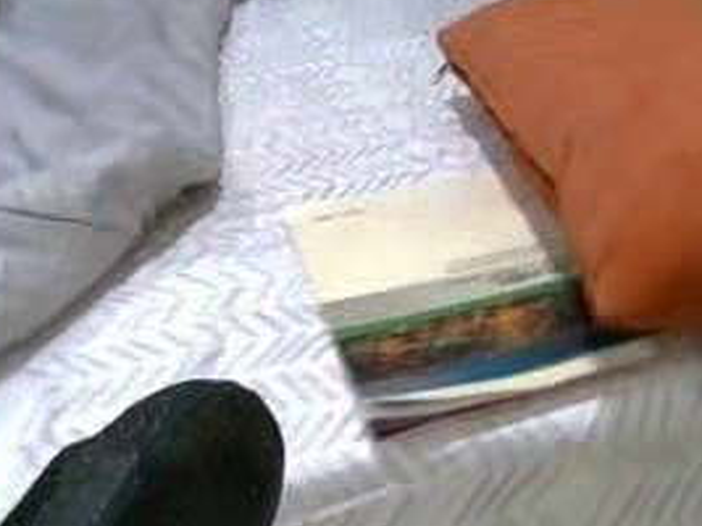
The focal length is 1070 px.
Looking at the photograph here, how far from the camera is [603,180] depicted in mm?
600

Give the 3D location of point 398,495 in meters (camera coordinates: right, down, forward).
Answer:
(0.026, 0.130, 0.589)

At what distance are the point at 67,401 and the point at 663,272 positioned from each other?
35.0cm

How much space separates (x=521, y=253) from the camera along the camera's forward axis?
28.28 inches

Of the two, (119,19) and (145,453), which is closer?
(145,453)

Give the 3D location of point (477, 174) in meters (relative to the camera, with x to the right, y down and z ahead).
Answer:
(0.099, -0.068, 0.834)

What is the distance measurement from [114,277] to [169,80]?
0.33 m

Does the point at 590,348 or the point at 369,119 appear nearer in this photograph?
the point at 590,348

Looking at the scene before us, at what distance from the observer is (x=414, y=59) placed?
3.550 ft

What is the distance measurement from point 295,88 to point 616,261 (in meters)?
0.56

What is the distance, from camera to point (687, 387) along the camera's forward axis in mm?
598

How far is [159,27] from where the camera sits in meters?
1.17

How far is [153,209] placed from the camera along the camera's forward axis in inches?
31.16

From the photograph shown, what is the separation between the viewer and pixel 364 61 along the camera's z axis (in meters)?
1.09

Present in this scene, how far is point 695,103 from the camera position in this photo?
24.52 inches

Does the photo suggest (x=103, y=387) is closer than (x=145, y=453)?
No

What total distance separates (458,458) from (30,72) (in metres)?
0.68

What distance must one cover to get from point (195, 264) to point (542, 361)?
10.84 inches

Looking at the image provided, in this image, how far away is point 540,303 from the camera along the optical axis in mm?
665

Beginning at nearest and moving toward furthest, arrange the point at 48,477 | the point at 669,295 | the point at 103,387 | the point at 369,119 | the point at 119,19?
the point at 48,477, the point at 669,295, the point at 103,387, the point at 369,119, the point at 119,19

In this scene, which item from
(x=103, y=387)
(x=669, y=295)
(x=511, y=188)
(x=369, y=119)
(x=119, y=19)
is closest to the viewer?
(x=669, y=295)

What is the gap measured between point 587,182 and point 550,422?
0.460ft

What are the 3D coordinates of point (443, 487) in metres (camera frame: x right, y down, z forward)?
(0.052, 0.127, 0.592)
